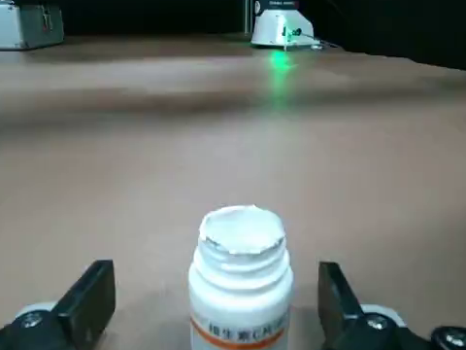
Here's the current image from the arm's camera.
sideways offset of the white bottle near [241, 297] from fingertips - right 0.010 metres
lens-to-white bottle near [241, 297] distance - 0.110 metres
